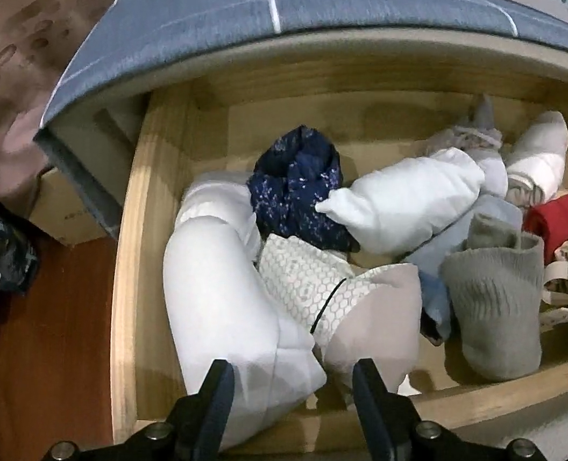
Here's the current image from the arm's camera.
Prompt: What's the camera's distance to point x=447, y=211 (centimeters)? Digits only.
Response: 17.4

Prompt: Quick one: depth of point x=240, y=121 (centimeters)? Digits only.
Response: 30.5

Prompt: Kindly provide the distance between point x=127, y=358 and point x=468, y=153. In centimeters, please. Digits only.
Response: 26.0

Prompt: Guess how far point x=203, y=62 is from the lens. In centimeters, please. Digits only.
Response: 13.9

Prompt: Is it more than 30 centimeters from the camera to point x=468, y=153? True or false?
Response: False.

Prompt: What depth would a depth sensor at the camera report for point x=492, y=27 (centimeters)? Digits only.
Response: 12.8

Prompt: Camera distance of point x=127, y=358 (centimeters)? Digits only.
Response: 14.2

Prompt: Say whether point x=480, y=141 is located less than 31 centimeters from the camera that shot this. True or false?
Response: True.

